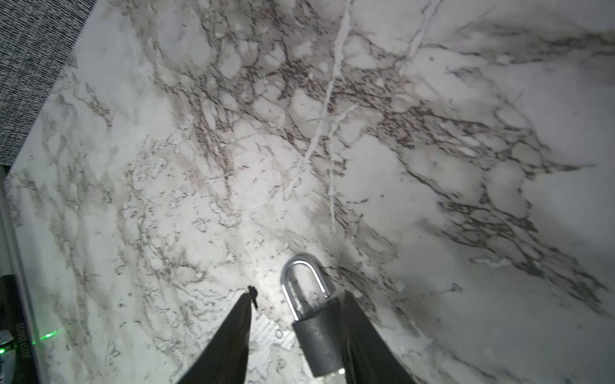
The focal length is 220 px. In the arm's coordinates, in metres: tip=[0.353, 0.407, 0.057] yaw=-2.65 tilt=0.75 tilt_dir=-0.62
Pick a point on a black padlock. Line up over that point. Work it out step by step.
Black padlock: pixel (317, 324)
Where the gripper would land: (322, 284)
Error right in the picture: about 0.001 m
Error up in the picture: about -0.015 m
Picture right, in the arm's axes = (cos(yaw), sin(yaw)) = (cos(-2.65), sin(-2.65)) = (-0.882, -0.472)
Picture up, in the arm's axes = (-sin(yaw), cos(yaw)) = (0.472, -0.882)
Move = error right * picture right + error up * picture up = 0.001 * (-0.882, -0.472) + (-0.015) * (0.472, -0.882) = (-0.008, 0.013) m
New position = tip + move = (0.353, 0.407) + (-0.008, 0.013) = (0.345, 0.420) m
Distance to move = sqrt((-0.008)^2 + 0.013^2) = 0.015 m
Already lined up (within 0.02 m)? 0.015 < 0.02, so yes
